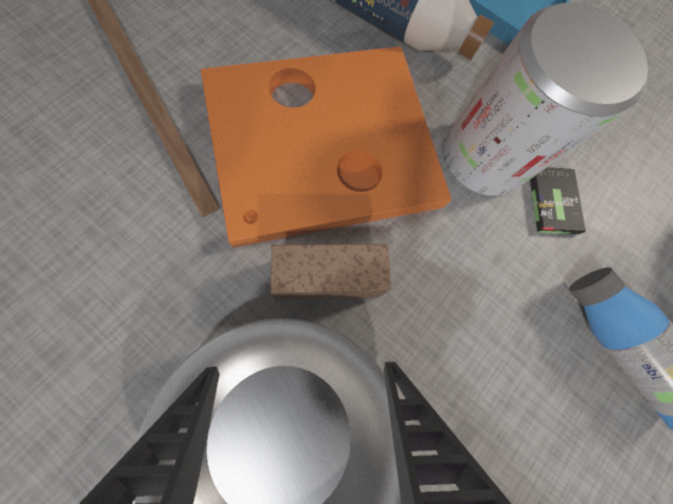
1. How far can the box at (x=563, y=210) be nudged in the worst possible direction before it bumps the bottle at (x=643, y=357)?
3.4 centimeters
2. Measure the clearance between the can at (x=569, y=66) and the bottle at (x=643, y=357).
8.3 centimeters
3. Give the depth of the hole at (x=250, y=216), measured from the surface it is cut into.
0.4 centimeters
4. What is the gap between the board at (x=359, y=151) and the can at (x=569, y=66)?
1.2 centimeters
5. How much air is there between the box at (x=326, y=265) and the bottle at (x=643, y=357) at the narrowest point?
14.0 centimeters
